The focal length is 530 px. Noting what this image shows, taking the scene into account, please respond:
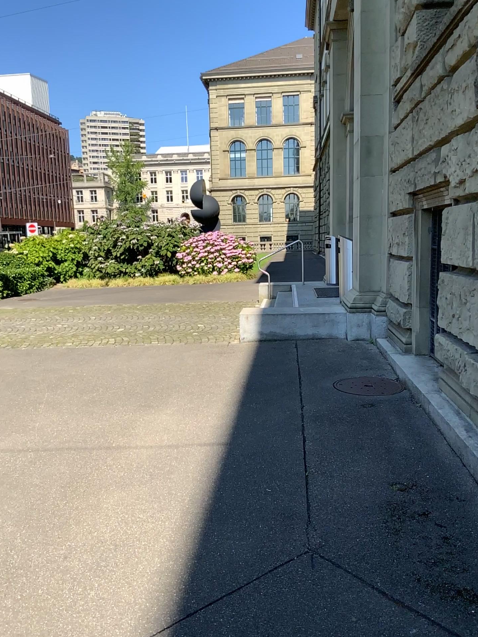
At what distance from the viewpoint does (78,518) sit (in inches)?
115

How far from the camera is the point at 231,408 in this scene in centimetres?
470

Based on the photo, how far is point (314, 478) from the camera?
129 inches

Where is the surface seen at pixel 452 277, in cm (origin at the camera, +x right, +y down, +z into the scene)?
(164, -31, 410)

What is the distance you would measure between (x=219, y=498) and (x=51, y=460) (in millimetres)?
1335

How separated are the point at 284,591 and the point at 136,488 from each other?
127cm

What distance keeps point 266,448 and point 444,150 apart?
8.79ft

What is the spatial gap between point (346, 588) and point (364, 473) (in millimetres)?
1087

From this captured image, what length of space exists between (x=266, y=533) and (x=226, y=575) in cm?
38

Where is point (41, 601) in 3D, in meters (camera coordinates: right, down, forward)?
(-0.84, 1.20, 2.27)

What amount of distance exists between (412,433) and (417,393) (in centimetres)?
73

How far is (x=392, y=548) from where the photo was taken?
254 cm

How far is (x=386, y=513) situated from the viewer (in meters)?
2.84

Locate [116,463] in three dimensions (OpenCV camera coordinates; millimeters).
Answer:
(-828, 979, 3618)

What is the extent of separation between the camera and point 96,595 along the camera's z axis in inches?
90.6

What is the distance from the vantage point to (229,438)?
4.01 m

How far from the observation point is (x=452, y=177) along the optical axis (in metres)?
3.99

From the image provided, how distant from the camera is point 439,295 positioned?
4324mm
